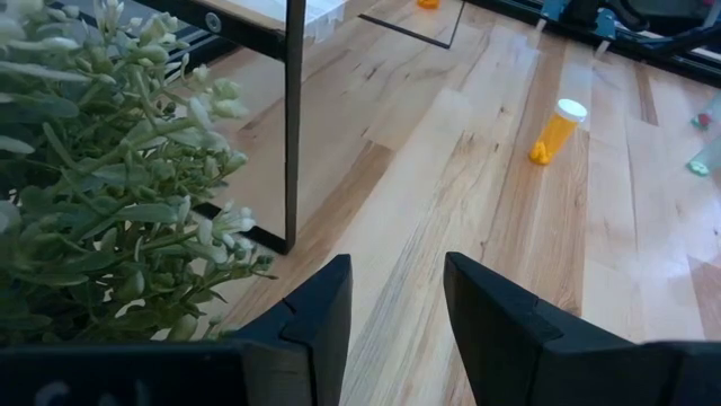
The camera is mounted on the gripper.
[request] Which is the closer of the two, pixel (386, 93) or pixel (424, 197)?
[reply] It's pixel (424, 197).
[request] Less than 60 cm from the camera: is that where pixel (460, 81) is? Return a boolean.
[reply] True
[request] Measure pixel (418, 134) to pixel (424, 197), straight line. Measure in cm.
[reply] My estimate is 8.6 cm.
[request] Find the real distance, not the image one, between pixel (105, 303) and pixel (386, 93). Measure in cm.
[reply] 35.7 cm
